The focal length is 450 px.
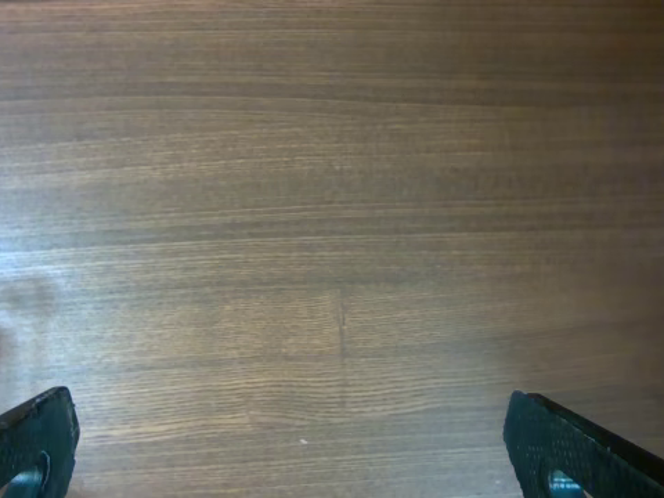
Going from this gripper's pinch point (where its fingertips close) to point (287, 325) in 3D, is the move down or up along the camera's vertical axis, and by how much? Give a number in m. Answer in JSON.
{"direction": "down", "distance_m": 0.027}

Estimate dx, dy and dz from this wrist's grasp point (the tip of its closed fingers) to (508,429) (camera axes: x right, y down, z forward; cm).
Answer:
(4.4, 0.4, 0.4)

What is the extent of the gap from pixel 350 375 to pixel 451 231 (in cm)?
14.8

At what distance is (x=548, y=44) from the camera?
1.454ft

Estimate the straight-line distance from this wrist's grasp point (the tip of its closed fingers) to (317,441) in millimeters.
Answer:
273

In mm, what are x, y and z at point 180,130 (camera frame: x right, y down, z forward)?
(-131, -102, 379)

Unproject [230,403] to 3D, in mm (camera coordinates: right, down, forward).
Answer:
(-78, 118, 340)

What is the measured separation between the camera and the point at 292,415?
0.34m

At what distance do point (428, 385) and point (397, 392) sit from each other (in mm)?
25

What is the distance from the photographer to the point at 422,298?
376 millimetres

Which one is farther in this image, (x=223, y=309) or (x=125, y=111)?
(x=125, y=111)

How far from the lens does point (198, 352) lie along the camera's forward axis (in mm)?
344

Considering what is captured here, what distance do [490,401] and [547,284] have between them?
0.11 metres

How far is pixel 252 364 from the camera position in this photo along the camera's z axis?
1.142ft

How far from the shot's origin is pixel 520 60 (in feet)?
1.43

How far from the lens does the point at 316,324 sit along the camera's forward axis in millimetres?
361

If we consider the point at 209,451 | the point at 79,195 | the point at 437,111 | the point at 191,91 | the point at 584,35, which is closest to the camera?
the point at 209,451

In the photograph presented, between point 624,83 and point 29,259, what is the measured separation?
557mm

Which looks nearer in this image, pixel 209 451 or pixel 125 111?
pixel 209 451

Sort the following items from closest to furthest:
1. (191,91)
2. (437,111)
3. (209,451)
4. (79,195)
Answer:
(209,451), (79,195), (191,91), (437,111)

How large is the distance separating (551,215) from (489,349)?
0.436 ft

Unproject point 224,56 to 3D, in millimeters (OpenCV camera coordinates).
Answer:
(-97, -175, 398)

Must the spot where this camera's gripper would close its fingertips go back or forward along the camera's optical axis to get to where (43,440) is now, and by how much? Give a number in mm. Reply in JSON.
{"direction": "back", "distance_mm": 17}

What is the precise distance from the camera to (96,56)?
383 millimetres

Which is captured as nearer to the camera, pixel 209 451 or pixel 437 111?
pixel 209 451

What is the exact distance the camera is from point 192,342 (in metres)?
0.34

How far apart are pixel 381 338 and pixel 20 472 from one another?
30.9 centimetres
